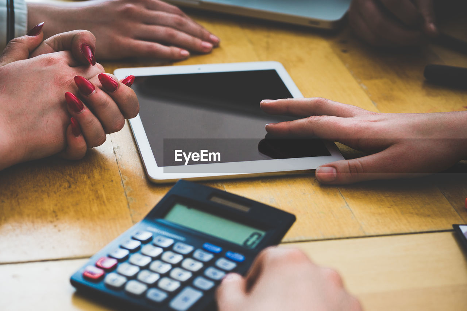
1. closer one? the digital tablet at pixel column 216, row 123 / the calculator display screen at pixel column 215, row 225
calculator display screen
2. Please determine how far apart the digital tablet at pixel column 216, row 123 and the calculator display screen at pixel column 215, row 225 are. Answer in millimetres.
157
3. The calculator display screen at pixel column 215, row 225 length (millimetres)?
70
